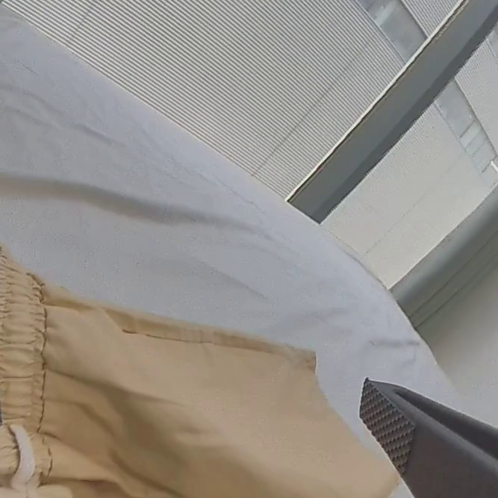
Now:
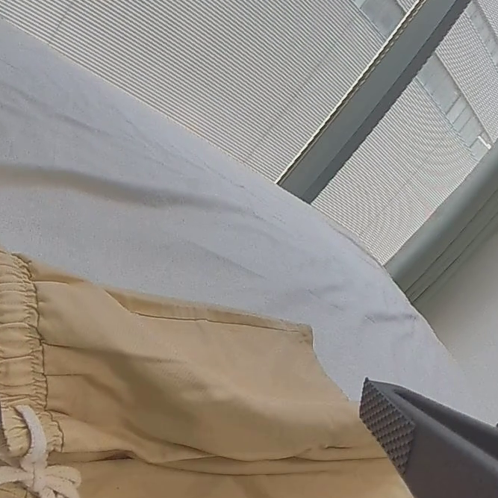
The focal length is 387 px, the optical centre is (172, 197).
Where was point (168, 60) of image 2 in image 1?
[187, 71]
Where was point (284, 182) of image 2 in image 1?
[294, 200]
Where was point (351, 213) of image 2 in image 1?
[360, 233]
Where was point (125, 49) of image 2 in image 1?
[144, 57]
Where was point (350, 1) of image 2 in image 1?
[371, 19]
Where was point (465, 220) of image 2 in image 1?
[474, 247]
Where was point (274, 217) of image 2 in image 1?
[284, 237]
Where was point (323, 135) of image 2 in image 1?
[337, 154]
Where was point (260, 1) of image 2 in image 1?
[282, 17]
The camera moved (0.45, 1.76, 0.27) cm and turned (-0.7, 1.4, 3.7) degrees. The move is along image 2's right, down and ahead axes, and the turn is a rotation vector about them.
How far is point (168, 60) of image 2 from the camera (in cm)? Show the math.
Same point in image 1: (187, 71)
Lens distortion: small
Without the rotation = (187, 71) rotated by (0.7, -1.4, -3.7) degrees = (169, 65)
Shift in y = 65 − 60 = 5 px, too small to triangulate
Estimated depth ≈ 121.8 cm
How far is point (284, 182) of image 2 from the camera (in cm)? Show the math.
Same point in image 1: (294, 200)
Lens distortion: small
Without the rotation = (294, 200) rotated by (0.7, -1.4, -3.7) degrees = (283, 188)
Shift in y = 188 − 182 = 6 px, too small to triangulate
Estimated depth ≈ 152.5 cm
